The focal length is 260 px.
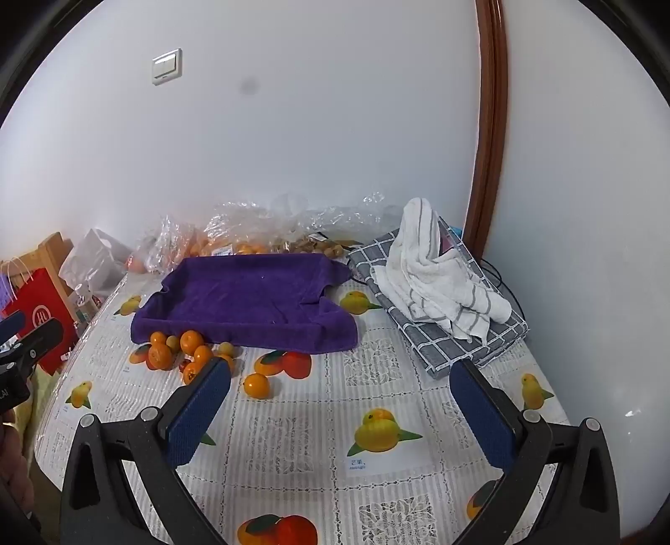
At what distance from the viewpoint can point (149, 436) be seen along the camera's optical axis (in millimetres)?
51

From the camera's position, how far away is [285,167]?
0.55m

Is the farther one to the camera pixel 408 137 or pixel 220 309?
pixel 408 137

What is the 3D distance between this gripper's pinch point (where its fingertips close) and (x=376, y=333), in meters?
0.28

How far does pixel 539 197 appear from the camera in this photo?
1.283 feet

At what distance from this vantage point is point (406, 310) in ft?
1.30

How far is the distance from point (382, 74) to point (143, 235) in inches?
27.46

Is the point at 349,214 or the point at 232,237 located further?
the point at 232,237

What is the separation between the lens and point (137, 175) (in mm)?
507

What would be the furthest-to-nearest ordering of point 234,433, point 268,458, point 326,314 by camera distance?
1. point 326,314
2. point 234,433
3. point 268,458

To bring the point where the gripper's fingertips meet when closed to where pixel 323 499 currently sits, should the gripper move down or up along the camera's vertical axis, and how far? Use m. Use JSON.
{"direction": "down", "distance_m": 0.185}

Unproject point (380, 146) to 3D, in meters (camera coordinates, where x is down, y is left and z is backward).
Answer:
(-0.323, -0.093, -0.535)

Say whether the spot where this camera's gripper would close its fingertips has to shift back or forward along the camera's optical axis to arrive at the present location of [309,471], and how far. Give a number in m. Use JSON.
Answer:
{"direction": "forward", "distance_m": 0.097}

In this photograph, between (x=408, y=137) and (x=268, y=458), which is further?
(x=408, y=137)

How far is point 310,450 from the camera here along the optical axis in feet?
0.81

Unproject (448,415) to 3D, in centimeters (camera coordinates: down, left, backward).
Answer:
(16.5, -13.7, -27.8)

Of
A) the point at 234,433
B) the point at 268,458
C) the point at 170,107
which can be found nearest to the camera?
the point at 268,458

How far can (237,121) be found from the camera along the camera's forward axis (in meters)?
0.48

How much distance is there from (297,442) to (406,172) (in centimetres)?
59.6

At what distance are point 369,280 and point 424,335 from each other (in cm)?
14.8

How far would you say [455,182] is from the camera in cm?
58.8

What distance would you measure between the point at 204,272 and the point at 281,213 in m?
0.22

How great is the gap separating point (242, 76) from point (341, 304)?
556 millimetres

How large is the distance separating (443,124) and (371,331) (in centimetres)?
51.4

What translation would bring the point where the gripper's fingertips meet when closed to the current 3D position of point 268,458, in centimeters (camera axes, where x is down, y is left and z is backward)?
(15.8, 8.2, -10.6)

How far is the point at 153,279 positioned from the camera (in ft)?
1.65

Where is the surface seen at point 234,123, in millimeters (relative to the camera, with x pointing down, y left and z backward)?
(-378, 245, -477)
